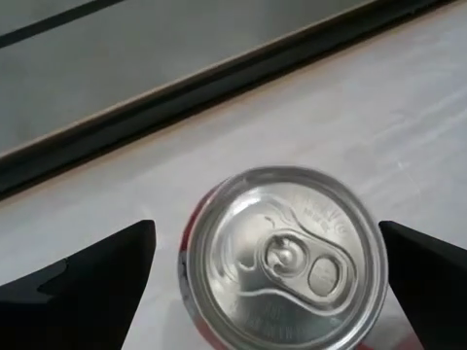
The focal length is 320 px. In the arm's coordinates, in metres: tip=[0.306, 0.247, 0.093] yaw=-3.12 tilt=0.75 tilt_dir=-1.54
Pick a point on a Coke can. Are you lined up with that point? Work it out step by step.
Coke can: at (282, 265)
Spot straight below the gripper: (265, 232)
Error right in the image ≈ 0.004 m
Error up in the image ≈ -0.013 m
Image right, in the arm's axes = (cos(yaw), sin(yaw)) = (cos(-3.12), sin(-3.12)) = (-1.000, -0.022)
Image up, in the arm's axes = (-sin(yaw), cos(yaw)) = (0.022, -1.000)
Move = error right × image right + error up × image up = 0.004 × (-1.000, -0.022) + (-0.013) × (0.022, -1.000) = (-0.004, 0.013) m
Goal = tip + move = (0.306, 0.247) + (-0.004, 0.013) = (0.302, 0.260) m
Distance to move = √((-0.004)² + 0.013²) = 0.014 m
Lined up (within 0.02 m)? 0.014 < 0.02, so yes
